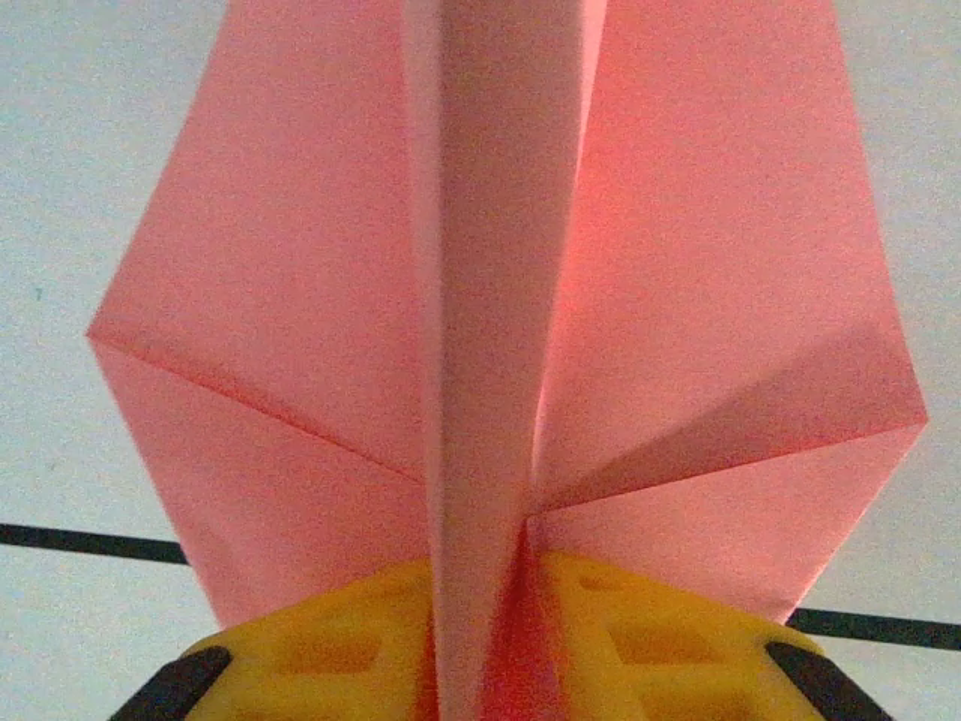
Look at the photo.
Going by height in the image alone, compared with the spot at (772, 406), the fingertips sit lower.
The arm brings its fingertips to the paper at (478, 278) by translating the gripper 0 cm to the left, 4 cm up and 2 cm forward.
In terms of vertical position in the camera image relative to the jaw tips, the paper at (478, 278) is further up.
